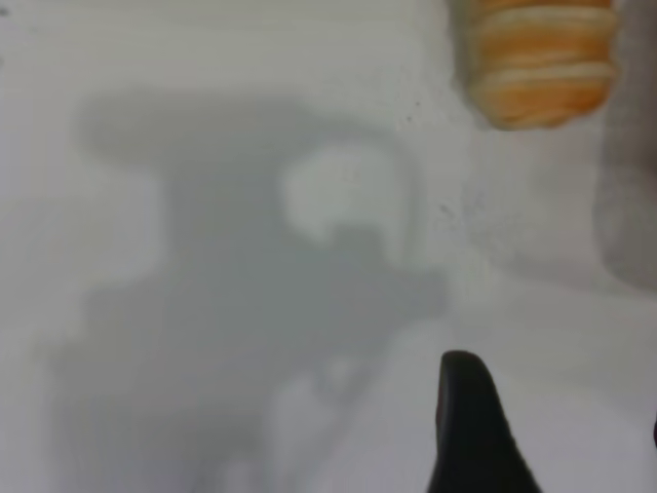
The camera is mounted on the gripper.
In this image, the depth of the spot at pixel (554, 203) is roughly 0.294 m.
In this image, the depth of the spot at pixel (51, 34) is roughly 0.250 m.
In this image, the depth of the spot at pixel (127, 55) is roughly 0.255 m.
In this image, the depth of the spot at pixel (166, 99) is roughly 0.259 m.
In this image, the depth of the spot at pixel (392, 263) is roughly 0.284 m.
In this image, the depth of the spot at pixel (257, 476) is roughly 0.285 m.
